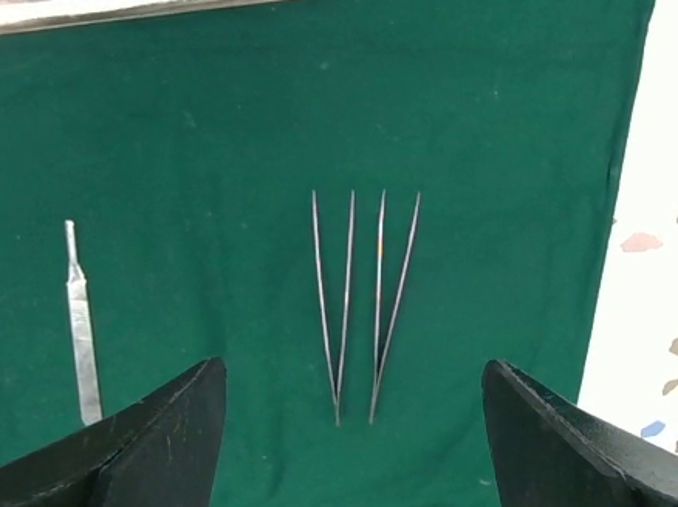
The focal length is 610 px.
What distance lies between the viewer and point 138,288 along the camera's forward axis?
298mm

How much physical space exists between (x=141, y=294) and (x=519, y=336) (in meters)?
0.19

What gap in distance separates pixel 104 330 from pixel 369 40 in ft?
0.62

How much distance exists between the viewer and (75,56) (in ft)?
0.83

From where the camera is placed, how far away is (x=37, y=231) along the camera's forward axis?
28.6cm

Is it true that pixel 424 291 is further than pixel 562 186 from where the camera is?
Yes

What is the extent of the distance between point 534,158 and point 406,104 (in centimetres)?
6.2

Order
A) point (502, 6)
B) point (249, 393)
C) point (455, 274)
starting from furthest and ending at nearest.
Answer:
1. point (249, 393)
2. point (455, 274)
3. point (502, 6)

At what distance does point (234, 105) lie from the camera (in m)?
0.26

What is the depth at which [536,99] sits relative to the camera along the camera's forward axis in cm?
25.7

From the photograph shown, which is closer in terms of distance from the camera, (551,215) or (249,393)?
(551,215)

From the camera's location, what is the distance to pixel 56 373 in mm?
320

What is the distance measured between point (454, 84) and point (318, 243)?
9.2 cm

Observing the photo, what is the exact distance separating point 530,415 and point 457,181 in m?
0.18

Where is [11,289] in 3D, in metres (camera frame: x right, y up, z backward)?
(-0.159, -0.018, -0.299)

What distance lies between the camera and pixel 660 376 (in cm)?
32.1

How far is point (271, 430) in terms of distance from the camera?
0.34m

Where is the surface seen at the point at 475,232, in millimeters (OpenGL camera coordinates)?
(64, 9, -284)

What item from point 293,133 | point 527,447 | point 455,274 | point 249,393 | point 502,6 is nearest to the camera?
point 527,447

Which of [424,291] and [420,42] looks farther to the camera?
[424,291]

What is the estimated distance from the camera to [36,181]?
0.28 meters

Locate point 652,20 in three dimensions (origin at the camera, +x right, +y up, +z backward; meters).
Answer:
(0.125, 0.093, -0.245)

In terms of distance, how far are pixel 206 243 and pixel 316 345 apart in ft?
0.25
